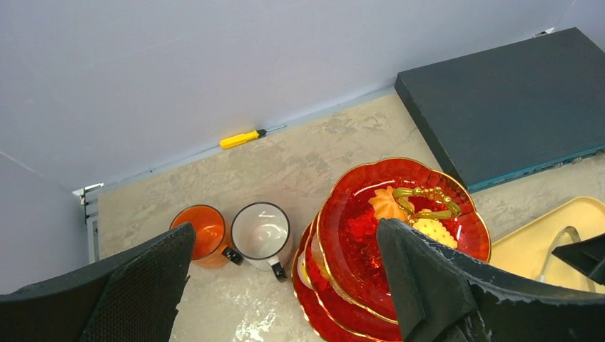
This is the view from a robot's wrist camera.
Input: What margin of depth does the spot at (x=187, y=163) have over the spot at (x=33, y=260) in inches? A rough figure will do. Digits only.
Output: 6
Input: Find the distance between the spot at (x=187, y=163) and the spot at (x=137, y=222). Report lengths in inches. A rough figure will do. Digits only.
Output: 6
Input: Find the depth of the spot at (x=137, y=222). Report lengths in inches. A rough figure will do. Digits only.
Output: 22
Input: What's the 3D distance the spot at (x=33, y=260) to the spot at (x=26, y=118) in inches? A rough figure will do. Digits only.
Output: 9
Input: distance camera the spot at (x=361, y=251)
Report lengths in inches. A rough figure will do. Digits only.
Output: 11
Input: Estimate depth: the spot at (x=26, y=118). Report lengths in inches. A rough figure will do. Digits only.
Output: 18
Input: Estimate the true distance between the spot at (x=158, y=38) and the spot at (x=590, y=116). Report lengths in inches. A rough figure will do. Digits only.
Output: 30
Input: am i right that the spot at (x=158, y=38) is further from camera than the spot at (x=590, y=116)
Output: no
